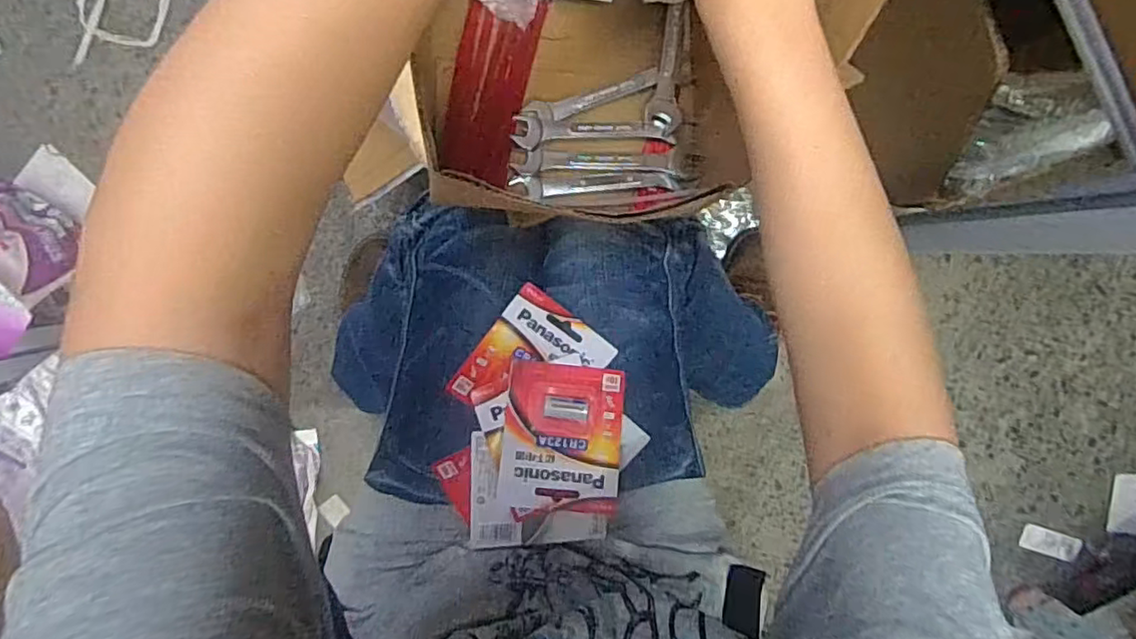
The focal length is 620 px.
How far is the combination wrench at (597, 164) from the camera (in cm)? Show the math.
Edges: (509, 160), (683, 163)
True size across the view ≈ 12.7 cm
Size in the image = √((683 - 509)² + (163 - 160)²) = 174 px
Depth = focal length × true size / size in the image = 620 × 12.7 / 174 = 45.3 cm
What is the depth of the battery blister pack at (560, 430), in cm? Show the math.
Edges: (520, 360), (520, 519)
True size across the view ≈ 12.4 cm
Size in the image = 519 - 360 = 159 px
Depth = focal length × true size / size in the image = 620 × 12.4 / 159 = 48.4 cm
